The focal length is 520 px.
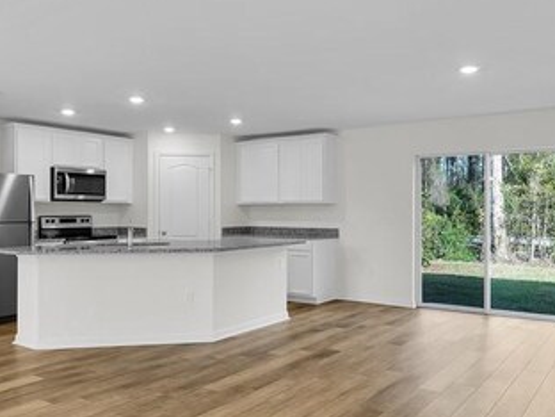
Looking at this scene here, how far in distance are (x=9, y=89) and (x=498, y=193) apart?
17.6 ft

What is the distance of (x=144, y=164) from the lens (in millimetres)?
7649

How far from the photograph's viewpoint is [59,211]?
7.12 metres

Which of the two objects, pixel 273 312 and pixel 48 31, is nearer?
pixel 48 31

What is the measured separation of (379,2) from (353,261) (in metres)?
4.76

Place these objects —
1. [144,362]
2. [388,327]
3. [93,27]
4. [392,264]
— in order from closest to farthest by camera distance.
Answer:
[93,27] → [144,362] → [388,327] → [392,264]

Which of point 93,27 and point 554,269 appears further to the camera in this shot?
point 554,269

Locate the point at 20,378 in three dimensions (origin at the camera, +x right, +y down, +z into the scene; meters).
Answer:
(-1.90, 1.26, 3.95)

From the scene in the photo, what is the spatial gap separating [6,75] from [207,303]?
263 cm

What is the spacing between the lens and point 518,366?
411cm

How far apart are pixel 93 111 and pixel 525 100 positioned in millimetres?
4671

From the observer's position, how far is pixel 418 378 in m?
3.84

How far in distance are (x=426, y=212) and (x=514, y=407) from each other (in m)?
3.71

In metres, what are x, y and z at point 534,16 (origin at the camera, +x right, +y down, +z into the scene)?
(1.50, -1.11, 3.00)

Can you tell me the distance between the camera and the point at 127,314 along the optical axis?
16.1 feet

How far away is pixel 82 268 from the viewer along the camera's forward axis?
4.85m

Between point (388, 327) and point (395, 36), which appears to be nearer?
point (395, 36)

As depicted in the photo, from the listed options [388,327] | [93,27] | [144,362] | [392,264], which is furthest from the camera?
[392,264]

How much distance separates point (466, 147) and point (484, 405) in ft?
12.1

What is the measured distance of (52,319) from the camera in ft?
15.8

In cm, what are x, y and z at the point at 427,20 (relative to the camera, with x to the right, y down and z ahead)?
(90, -112, 310)

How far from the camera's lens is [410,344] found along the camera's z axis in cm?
481

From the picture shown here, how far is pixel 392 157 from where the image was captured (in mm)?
6847
